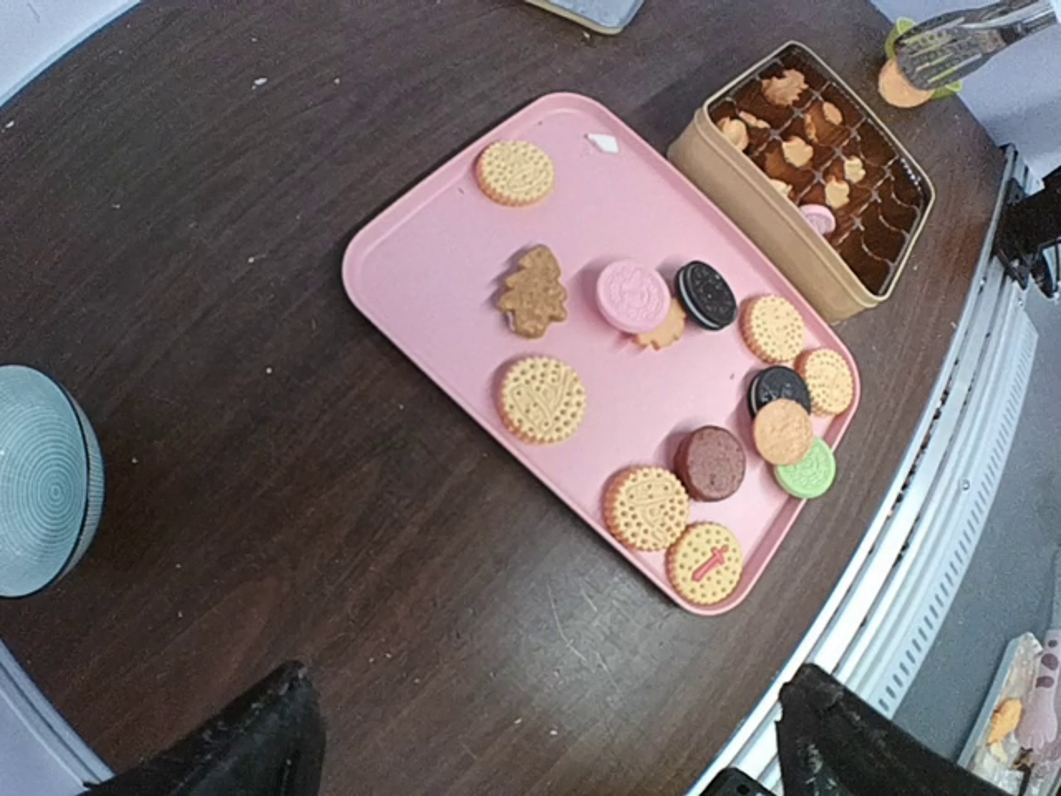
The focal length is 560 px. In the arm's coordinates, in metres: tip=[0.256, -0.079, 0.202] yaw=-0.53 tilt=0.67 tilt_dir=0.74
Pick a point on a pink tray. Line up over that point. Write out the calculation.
Pink tray: at (425, 269)
Spot straight below the gripper: (464, 593)
Error right in the picture ≈ -0.029 m
Error up in the picture ≈ 0.176 m
Picture right, in the arm's axes = (cos(yaw), sin(yaw)) = (cos(-0.53), sin(-0.53)) = (0.863, -0.506)
Picture up, in the arm's axes = (-sin(yaw), cos(yaw)) = (0.506, 0.863)
Move = error right × picture right + error up × picture up = -0.029 × (0.863, -0.506) + 0.176 × (0.506, 0.863) = (0.064, 0.167) m
New position = tip + move = (0.256, -0.079) + (0.064, 0.167) = (0.320, 0.088) m
Length of the move = √(0.064² + 0.167²) = 0.179 m
Lined up already (within 0.02 m)? 0.179 ≥ 0.02, so no
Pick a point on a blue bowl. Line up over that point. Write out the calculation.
Blue bowl: at (68, 463)
Spot straight below the gripper: (464, 593)
Error right in the picture ≈ -0.192 m
Error up in the picture ≈ 0.050 m
Picture right, in the arm's axes = (cos(yaw), sin(yaw)) = (cos(-0.53), sin(-0.53)) = (0.863, -0.506)
Picture up, in the arm's axes = (-sin(yaw), cos(yaw)) = (0.506, 0.863)
Move = error right × picture right + error up × picture up = -0.192 × (0.863, -0.506) + 0.050 × (0.506, 0.863) = (-0.140, 0.140) m
New position = tip + move = (0.256, -0.079) + (-0.140, 0.140) = (0.116, 0.061) m
Length of the move = √((-0.140)² + 0.140²) = 0.198 m
Lined up already (within 0.02 m)? 0.198 ≥ 0.02, so no
